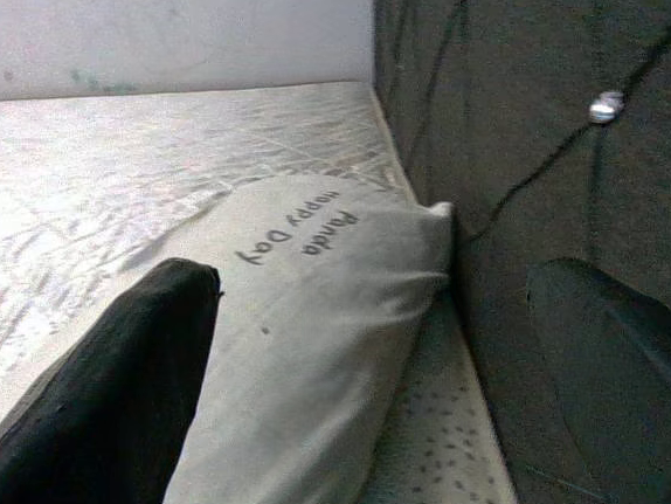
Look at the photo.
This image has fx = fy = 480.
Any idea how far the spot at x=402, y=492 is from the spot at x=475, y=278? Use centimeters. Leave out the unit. 22.6
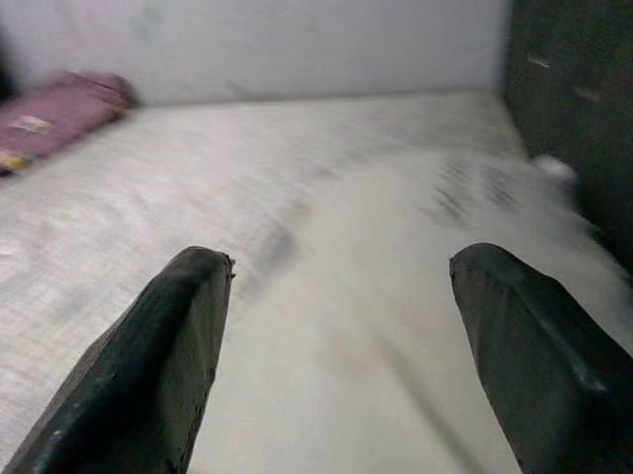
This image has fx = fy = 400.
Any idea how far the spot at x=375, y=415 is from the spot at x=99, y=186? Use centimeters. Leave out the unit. 91.8
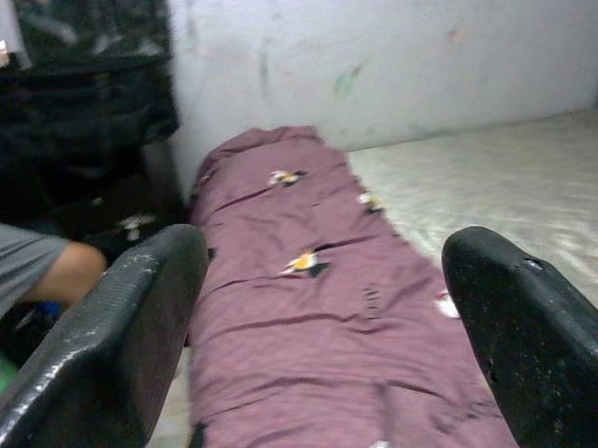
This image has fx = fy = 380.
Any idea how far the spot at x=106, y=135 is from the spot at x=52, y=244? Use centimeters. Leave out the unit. 29.8
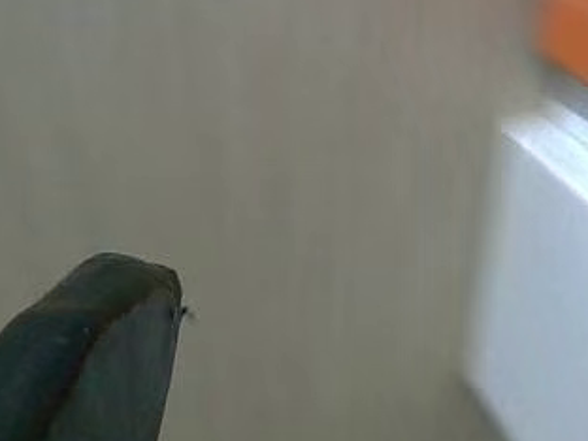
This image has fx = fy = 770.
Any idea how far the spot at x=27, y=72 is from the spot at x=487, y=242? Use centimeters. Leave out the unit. 19.3
